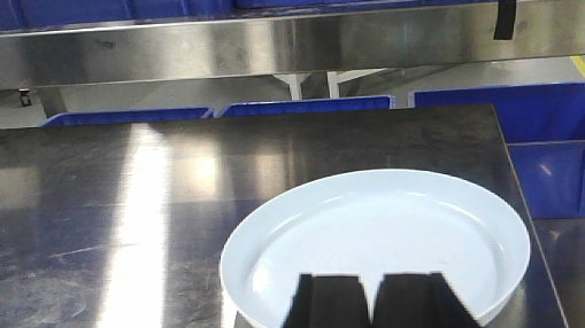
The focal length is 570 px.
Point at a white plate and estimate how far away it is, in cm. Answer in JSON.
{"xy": [374, 224], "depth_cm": 39.4}
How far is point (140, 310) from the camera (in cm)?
33.4
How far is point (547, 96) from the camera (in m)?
1.288
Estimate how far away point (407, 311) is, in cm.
10.0
